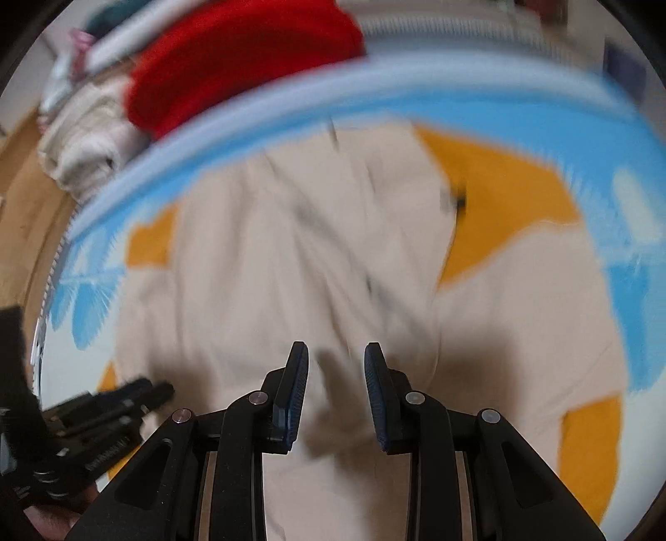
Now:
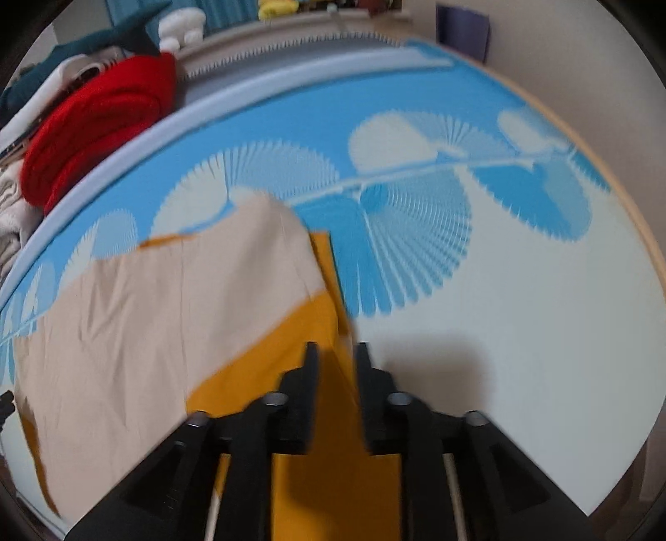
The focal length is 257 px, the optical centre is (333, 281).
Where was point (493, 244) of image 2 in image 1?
out of view
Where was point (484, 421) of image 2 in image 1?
on the gripper
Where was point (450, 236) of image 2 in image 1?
out of view
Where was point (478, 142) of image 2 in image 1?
out of view
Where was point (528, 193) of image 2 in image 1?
out of view
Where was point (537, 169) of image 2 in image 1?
out of view
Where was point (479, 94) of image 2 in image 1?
out of view
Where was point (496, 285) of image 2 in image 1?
out of view
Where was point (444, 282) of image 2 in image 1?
out of view
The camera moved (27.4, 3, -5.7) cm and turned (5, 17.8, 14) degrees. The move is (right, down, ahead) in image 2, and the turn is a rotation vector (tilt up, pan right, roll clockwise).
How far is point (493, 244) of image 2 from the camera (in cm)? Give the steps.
Match in image 1: out of view, so can't triangulate
Depth by eye ≈ 22.9 cm
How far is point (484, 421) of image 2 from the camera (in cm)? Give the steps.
Match in image 1: it moves with the camera, so can't triangulate
Depth by eye ≈ 6.0 cm
